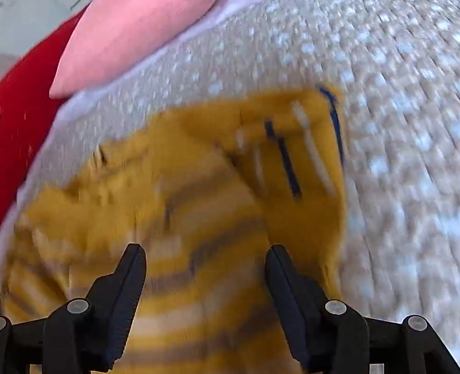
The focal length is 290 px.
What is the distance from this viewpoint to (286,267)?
94mm

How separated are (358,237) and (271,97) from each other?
0.117m

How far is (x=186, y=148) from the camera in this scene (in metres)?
0.184

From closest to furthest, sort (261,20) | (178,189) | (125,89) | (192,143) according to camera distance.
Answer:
(178,189)
(192,143)
(261,20)
(125,89)

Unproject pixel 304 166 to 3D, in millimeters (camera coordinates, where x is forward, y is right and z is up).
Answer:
(167, 44, 12)

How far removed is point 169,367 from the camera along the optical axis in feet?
0.410

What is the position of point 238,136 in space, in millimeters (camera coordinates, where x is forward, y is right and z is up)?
(193, 6, 34)

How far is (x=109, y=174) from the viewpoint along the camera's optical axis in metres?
0.248

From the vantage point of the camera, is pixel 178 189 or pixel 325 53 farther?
pixel 325 53

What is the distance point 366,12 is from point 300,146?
180 mm

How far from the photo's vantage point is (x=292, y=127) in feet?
0.589

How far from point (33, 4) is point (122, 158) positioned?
86.68 inches

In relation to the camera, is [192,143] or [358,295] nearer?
[358,295]

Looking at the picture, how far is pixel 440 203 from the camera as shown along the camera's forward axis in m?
0.125

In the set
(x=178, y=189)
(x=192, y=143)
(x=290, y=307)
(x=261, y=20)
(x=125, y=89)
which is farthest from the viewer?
(x=125, y=89)

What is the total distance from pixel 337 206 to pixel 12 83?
800 mm

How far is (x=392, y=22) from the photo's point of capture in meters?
0.201

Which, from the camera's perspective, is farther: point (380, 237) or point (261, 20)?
point (261, 20)

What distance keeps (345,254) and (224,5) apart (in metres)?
0.447

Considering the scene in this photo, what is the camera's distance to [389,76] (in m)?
0.180

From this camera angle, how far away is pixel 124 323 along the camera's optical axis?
0.251 feet

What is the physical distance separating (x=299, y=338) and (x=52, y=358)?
0.205 feet

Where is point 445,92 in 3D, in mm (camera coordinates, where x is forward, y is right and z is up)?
(147, 146, 60)
